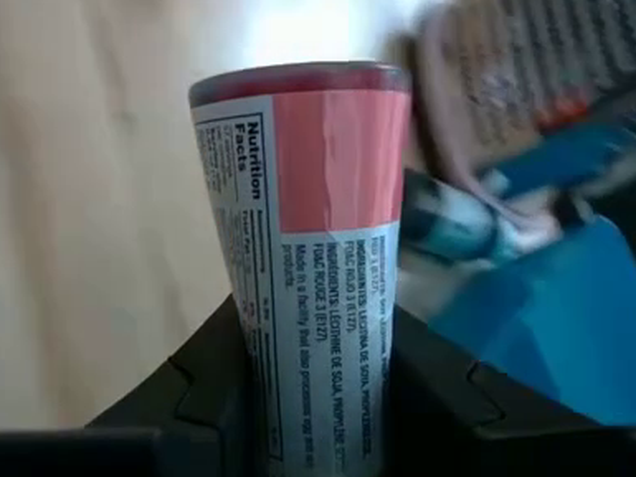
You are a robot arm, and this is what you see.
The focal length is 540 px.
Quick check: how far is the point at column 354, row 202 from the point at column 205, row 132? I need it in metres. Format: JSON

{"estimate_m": 0.023}

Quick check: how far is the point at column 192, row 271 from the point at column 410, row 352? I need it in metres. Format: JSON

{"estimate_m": 0.126}

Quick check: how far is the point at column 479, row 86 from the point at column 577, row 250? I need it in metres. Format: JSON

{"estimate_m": 0.104}

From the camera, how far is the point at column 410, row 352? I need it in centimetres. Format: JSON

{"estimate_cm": 8.0}

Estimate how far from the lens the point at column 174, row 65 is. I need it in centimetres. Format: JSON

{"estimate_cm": 21.5}

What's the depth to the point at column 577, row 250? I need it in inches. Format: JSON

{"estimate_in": 11.9}

